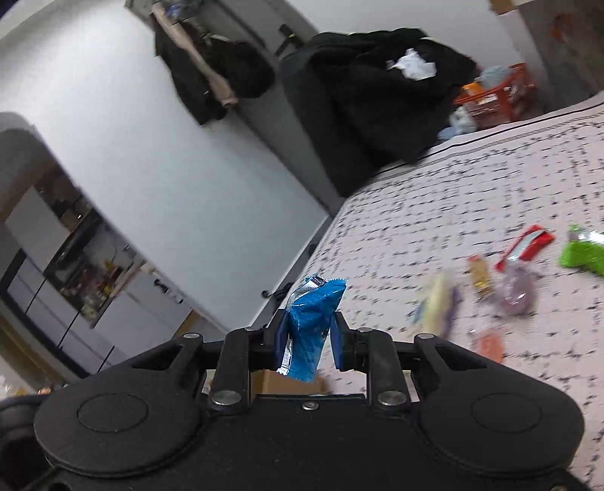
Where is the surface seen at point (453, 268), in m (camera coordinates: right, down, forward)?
(0.168, 0.024, 0.300)

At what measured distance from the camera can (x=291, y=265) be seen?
1.615 meters

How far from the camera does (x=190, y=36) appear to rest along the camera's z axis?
102.5 cm

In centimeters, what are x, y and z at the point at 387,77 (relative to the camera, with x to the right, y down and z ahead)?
(16.8, -37.3, 51.6)

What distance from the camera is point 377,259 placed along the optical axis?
42.4 cm

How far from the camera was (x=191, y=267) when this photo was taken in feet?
4.269

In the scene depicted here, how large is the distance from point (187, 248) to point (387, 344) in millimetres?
1364

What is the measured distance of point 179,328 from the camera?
7.553 feet

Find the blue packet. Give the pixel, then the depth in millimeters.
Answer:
(312,321), 129 millimeters

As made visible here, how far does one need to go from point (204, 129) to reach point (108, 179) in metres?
0.583

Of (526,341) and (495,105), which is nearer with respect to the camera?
(526,341)

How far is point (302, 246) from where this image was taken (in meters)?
1.663

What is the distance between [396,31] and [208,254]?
1.244 meters

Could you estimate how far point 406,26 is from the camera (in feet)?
2.149

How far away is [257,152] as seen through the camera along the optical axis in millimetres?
1534

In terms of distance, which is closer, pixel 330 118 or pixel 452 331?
pixel 452 331

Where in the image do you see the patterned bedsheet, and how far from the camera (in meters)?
(472, 181), 0.368 meters

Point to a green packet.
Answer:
(581, 254)

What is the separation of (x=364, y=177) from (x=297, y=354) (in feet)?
1.774

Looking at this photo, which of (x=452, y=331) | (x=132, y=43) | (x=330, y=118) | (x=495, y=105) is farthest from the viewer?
(x=132, y=43)
